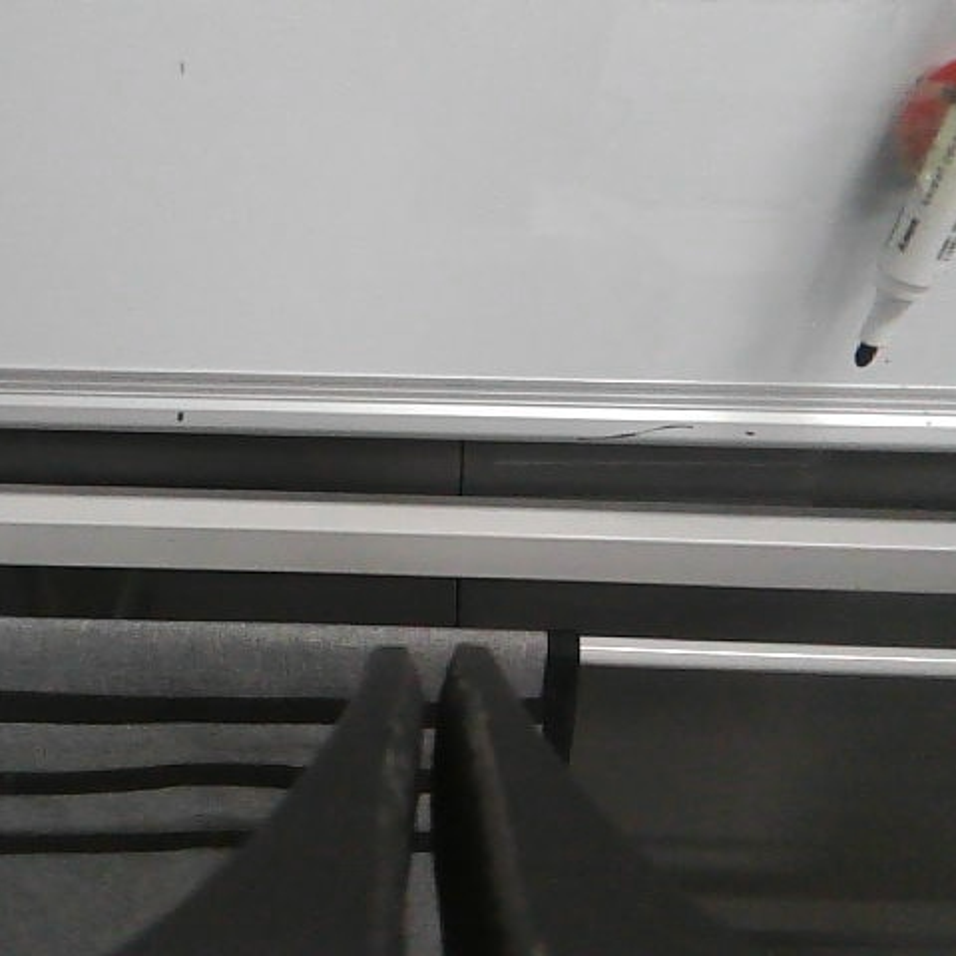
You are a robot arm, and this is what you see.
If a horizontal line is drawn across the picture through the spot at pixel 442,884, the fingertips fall above it.
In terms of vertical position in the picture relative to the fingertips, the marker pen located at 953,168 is further up.
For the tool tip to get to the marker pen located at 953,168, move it 11.5 cm right, 5.1 cm up and 12.3 cm forward.
